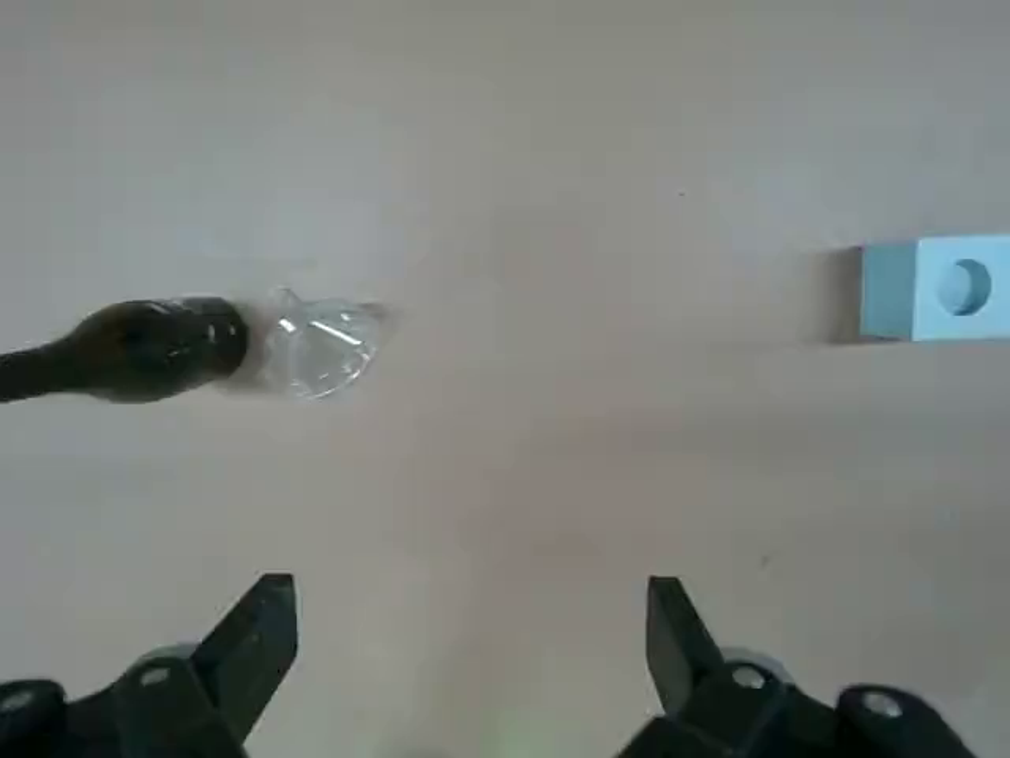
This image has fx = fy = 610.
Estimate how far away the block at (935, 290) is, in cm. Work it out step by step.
Real size ≈ 8.7 cm
Endpoints: (935, 239), (935, 338)
Size in the image = 338 - 239 = 99 px
Depth = focal length · real size / size in the image = 610 · 8.7 / 99 = 53.6 cm
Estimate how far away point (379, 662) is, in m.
0.681
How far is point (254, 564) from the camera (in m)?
0.662
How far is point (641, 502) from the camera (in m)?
0.652
